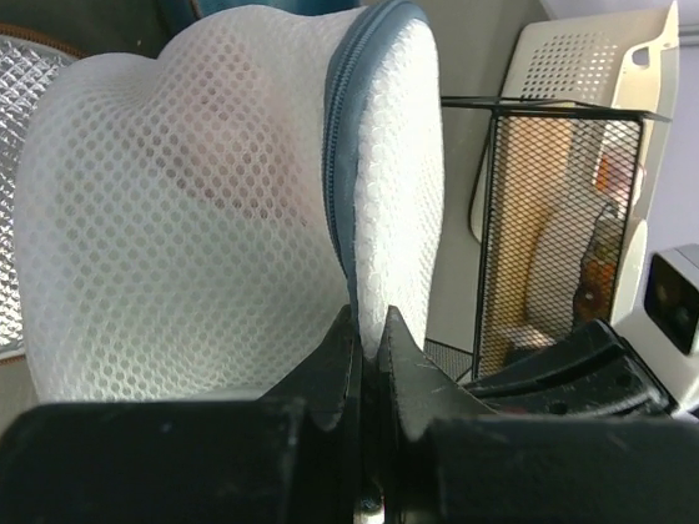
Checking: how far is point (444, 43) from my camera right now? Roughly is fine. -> 22 inches
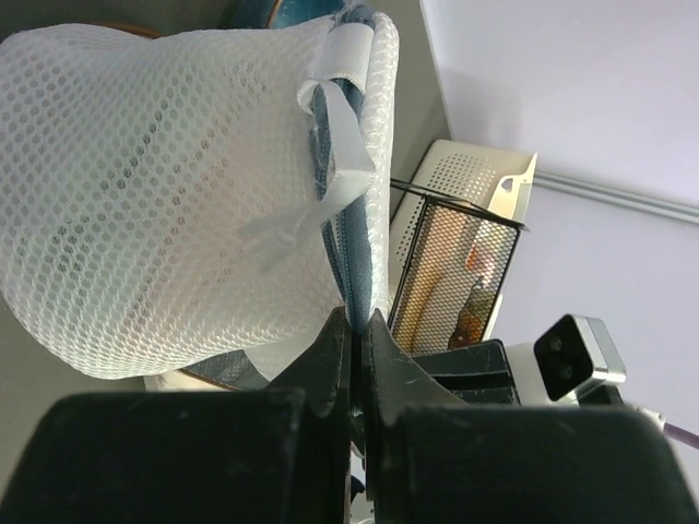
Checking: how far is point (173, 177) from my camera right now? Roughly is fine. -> 6 inches
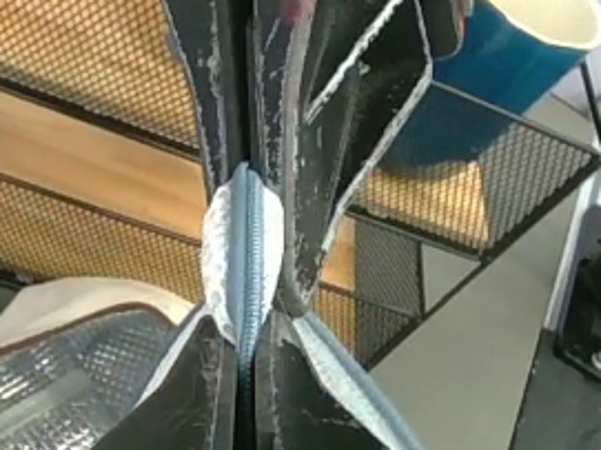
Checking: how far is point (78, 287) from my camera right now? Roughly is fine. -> 17 inches
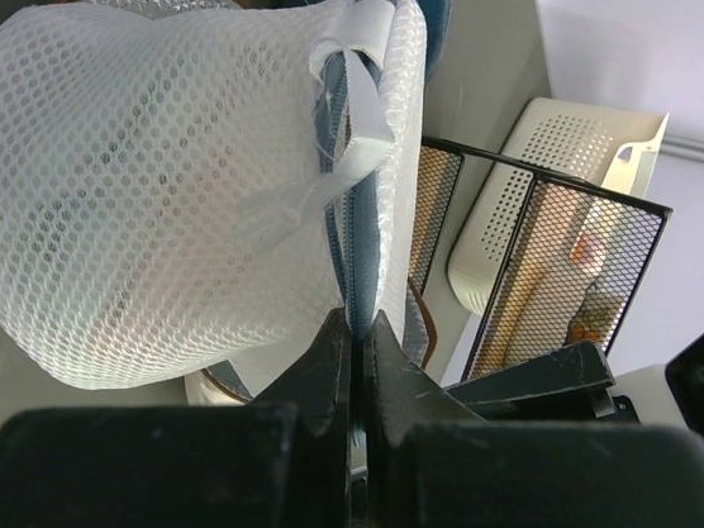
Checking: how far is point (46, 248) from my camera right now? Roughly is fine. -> 6 inches
